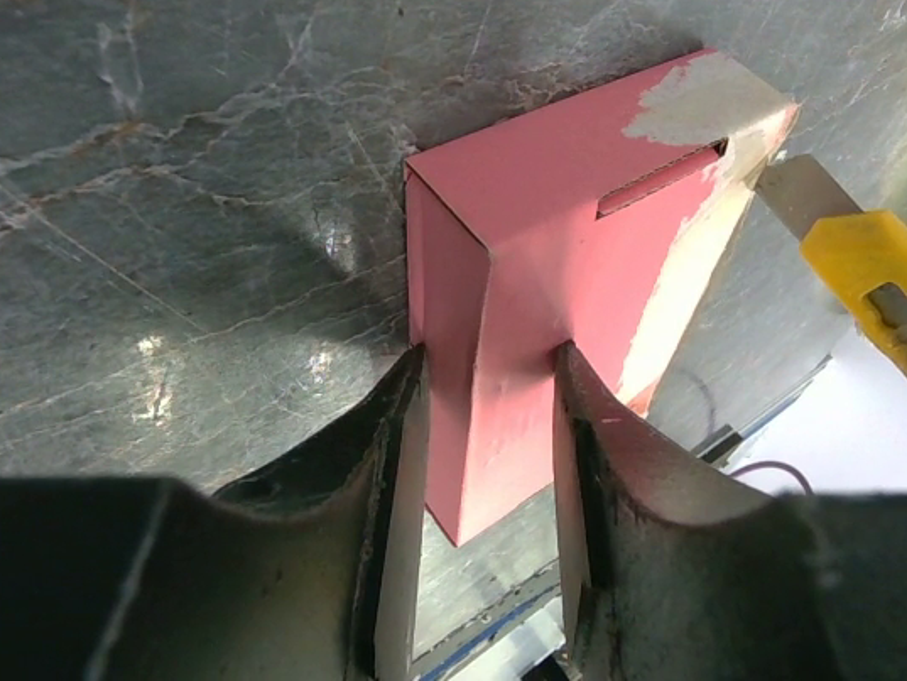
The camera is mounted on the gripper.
Assuming the camera doesn't move, which way should the yellow knife seen at 885,284 be pushed sideways so it sits in the horizontal centre of the image?
left
Relative to the yellow knife seen at 885,284, tell me if the plain pink cardboard express box seen at 573,217 is right or left in the image.
left
